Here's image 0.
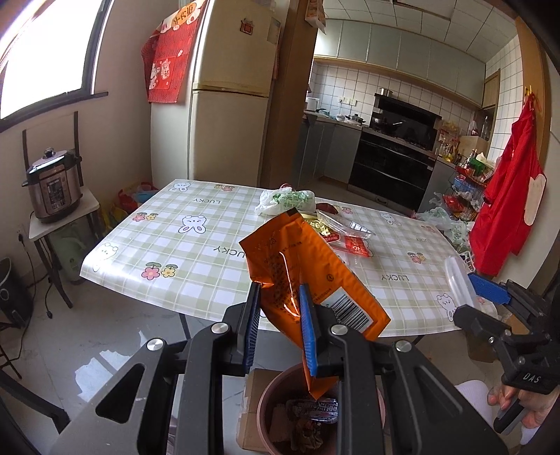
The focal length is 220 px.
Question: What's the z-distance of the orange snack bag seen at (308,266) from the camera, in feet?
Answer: 0.5

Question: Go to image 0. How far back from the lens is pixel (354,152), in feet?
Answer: 7.3

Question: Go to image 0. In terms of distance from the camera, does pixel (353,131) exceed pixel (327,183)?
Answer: No.

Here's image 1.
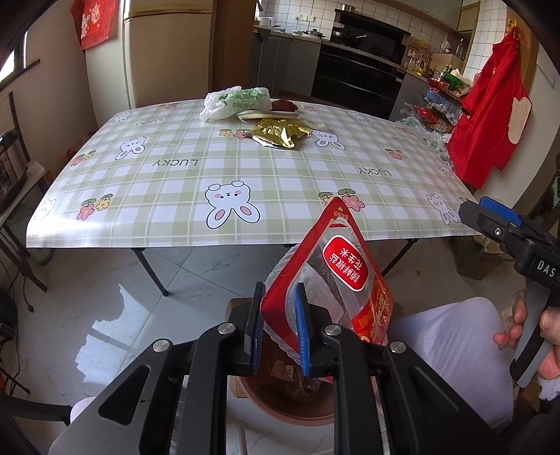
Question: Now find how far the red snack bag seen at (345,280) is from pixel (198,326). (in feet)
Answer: 2.1

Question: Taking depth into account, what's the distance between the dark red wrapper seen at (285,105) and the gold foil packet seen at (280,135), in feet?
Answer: 0.6

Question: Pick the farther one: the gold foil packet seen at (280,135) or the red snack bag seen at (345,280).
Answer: gold foil packet

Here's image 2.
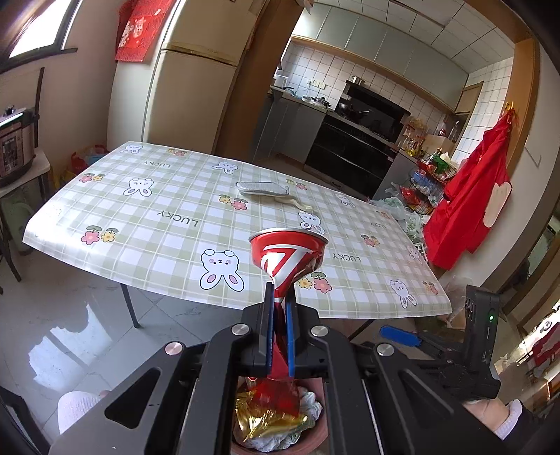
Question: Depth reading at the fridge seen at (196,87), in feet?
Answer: 2.4

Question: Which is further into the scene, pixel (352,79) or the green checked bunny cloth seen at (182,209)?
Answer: pixel (352,79)

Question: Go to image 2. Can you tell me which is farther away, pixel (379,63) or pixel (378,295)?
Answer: pixel (379,63)

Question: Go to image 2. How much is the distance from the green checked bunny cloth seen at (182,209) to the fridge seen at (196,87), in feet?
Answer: 2.2

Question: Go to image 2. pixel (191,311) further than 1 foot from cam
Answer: Yes.

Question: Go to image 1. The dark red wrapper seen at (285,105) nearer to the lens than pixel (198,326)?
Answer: Yes.

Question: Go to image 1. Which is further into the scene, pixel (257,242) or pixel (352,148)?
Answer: pixel (352,148)

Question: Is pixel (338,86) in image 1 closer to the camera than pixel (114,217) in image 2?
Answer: No.

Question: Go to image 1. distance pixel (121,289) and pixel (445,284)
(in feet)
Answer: 4.9

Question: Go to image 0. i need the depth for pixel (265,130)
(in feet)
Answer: 3.7

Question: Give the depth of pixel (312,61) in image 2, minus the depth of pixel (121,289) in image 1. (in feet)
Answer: 5.2

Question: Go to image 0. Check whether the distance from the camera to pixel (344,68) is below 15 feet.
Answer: Yes.

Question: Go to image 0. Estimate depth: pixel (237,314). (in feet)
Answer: 0.3

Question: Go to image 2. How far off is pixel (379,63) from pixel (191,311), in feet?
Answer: 9.5

